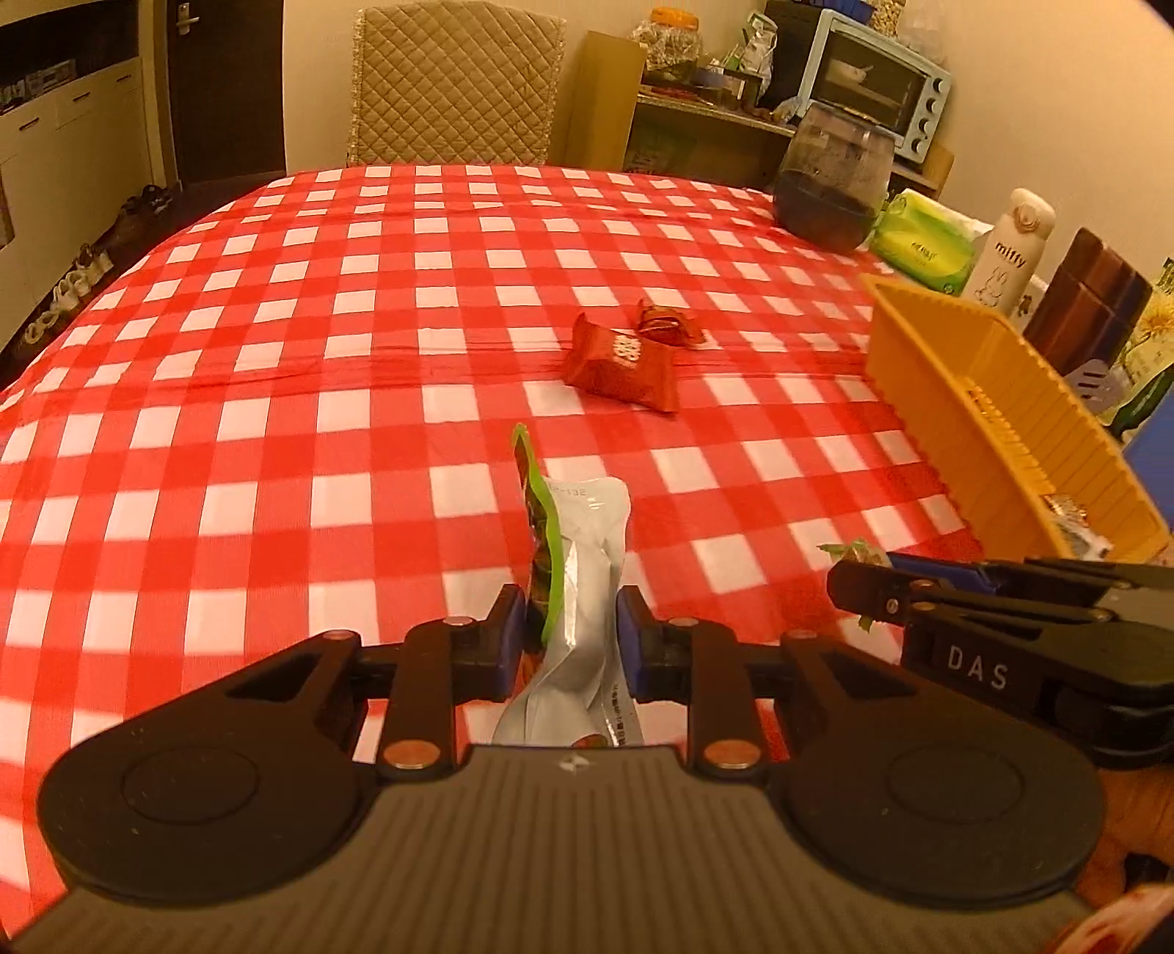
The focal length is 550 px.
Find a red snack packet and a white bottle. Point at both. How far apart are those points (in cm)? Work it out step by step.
Red snack packet: pixel (621, 365), depth ~ 28.3 cm
White bottle: pixel (1012, 253), depth ~ 41.5 cm
Gap in the image plane ~ 48.5 cm
Depth gap = 41.5 - 28.3 = 13.2 cm
Total distance = sqrt(gap in the image plane**2 + depth gap**2) = sqrt(48.5**2 + 13.2**2) = 50.3 cm
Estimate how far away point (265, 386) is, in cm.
26.2
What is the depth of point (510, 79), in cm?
91.4
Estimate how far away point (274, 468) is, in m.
0.229
